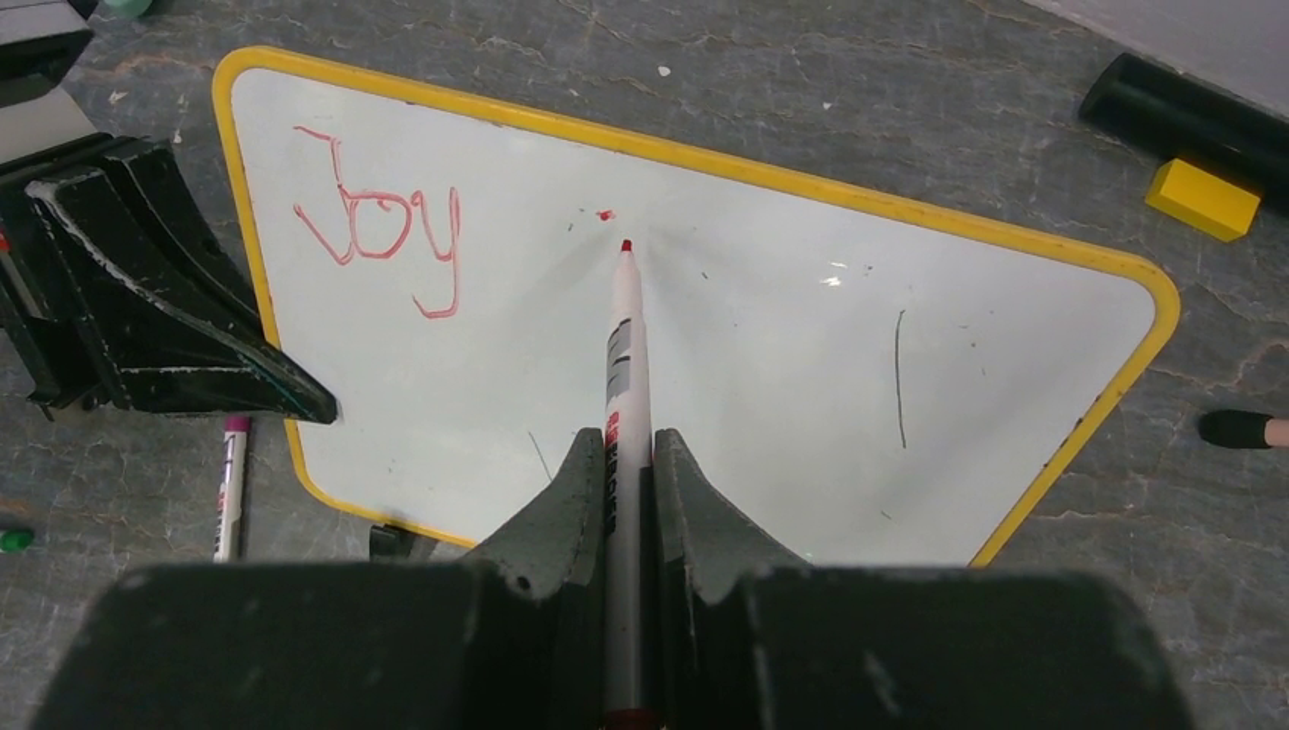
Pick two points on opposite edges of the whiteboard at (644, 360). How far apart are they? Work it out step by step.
Physical size ~ 30.0 cm
Edge pixels: (252, 269), (1069, 459)
Apparent size = sqrt((1069 - 252)**2 + (459 - 269)**2) = 839 px
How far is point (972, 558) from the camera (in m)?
0.26
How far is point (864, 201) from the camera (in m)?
0.19
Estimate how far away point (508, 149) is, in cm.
19.8
